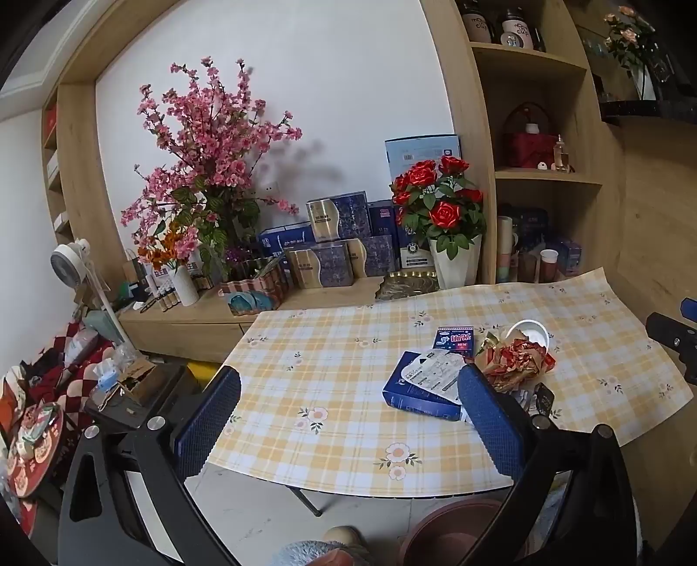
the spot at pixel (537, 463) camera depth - 1.8 inches.
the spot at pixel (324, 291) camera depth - 40.0 inches.
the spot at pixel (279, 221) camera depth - 46.2 inches.
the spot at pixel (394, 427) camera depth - 16.5 inches.
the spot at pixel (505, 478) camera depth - 10.8 inches.
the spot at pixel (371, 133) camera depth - 35.6 inches.
